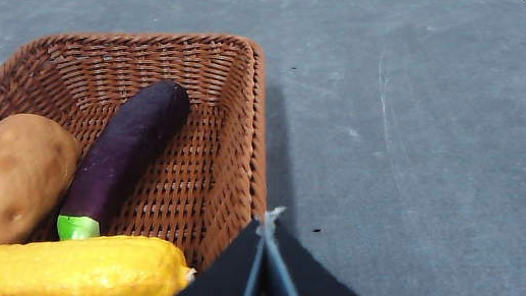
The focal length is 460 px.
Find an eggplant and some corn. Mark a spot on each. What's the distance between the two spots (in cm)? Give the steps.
Eggplant: at (125, 157), depth: about 29.2 cm
Corn: at (60, 275), depth: about 20.0 cm
Offset across the image: about 4.8 cm
Depth offset = 29.2 - 20.0 = 9.2 cm
Distance = sqrt(offset across the image^2 + depth offset^2) = sqrt(4.8^2 + 9.2^2) = 10.4 cm
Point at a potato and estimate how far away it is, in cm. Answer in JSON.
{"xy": [3, 177], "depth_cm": 23.0}
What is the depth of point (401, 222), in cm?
29.9
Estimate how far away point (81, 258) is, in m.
0.206
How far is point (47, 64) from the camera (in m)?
0.372
